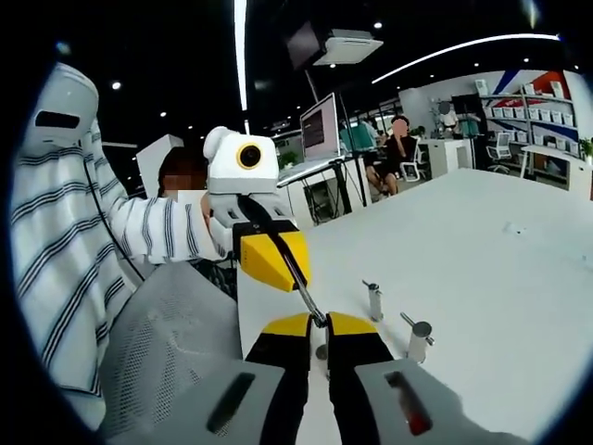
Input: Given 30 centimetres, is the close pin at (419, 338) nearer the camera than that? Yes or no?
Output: Yes.
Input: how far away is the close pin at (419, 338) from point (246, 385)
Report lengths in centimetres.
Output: 15.9 centimetres.
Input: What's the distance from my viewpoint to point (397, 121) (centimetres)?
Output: 205.5 centimetres.
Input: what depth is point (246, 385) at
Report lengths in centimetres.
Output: 4.6 centimetres.
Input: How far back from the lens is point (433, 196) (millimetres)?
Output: 574 millimetres.
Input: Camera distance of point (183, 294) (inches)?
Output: 10.3 inches.
